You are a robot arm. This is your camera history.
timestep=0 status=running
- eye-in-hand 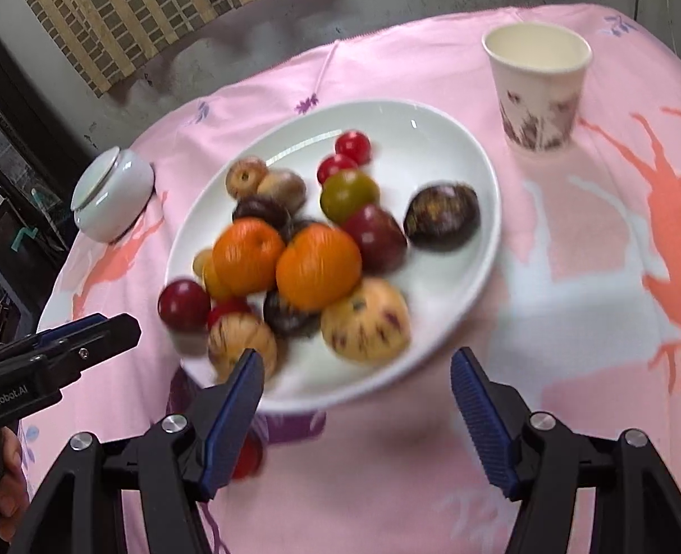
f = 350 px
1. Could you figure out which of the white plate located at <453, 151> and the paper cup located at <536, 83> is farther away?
the white plate
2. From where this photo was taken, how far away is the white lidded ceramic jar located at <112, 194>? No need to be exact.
14 inches
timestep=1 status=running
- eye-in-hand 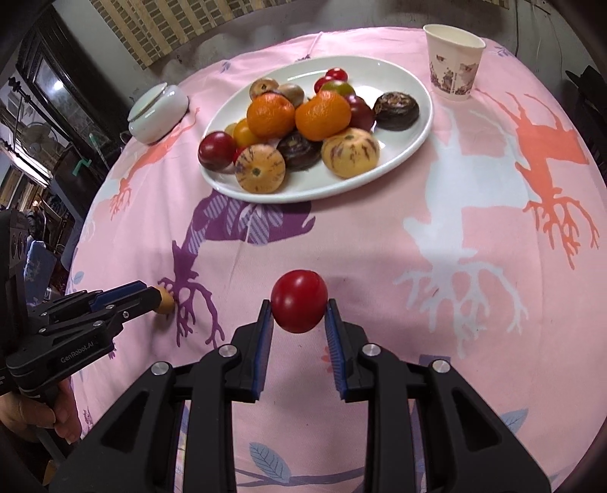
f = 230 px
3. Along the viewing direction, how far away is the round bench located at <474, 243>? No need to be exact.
5 inches
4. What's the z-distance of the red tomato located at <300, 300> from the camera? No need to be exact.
4 inches
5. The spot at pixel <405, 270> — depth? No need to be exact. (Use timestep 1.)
6 inches
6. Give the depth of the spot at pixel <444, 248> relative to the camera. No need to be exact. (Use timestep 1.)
6 inches
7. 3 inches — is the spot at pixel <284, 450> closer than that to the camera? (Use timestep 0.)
nope
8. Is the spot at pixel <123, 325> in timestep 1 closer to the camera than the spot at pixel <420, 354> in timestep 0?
nope
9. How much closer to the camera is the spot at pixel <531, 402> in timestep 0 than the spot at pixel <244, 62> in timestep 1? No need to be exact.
9 inches
